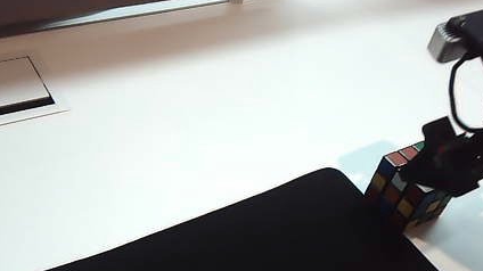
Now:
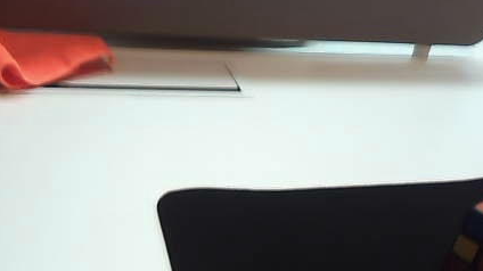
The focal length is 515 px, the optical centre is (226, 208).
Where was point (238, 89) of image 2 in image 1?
[51, 100]
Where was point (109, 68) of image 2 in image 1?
out of view
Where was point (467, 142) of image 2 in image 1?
[281, 127]
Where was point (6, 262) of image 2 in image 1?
out of view
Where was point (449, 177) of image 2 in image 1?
[265, 181]
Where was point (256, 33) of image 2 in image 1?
[58, 12]
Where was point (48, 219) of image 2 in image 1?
out of view
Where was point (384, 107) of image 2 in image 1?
[204, 93]
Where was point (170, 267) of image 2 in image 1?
out of view
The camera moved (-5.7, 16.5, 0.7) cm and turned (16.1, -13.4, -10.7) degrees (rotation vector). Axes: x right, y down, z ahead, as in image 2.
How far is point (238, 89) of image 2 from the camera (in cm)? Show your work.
Match in image 1: (51, 100)
Lens distortion: small
With the camera's turn undone = (51, 100) rotated by (-16.1, 13.4, 10.7) degrees = (188, 230)
Shift in y = 230 - 89 = 141 px
Pixels from centre = 230 - 208 = 22 px
Depth = (focal length * move down - pixels from centre * move ahead) / shift = (515 * 16.5 - 22 * 0.7) / 141 = (8497.5 - 15.4) / 141 = 8482.1 / 141 = 60.2 cm
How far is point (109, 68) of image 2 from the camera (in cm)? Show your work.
Match in image 1: out of view, so can't triangulate
Depth ~ 60.7 cm
